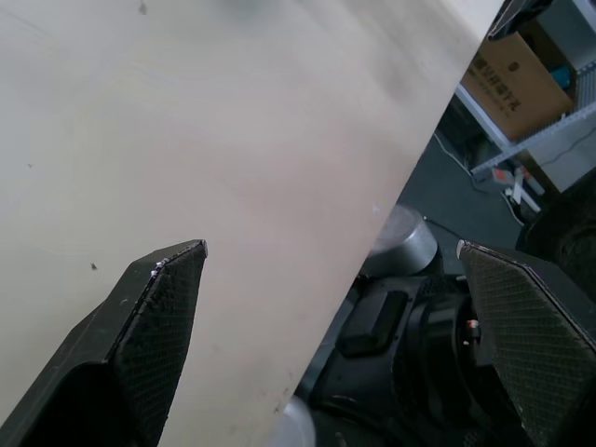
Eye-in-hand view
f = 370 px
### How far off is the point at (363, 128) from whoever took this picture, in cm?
22.1 cm

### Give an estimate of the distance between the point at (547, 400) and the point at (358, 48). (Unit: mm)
241 mm

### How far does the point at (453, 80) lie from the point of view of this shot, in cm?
31.8 cm

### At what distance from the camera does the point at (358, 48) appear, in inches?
9.9 in

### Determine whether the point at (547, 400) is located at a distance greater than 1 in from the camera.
yes

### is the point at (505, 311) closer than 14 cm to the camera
yes

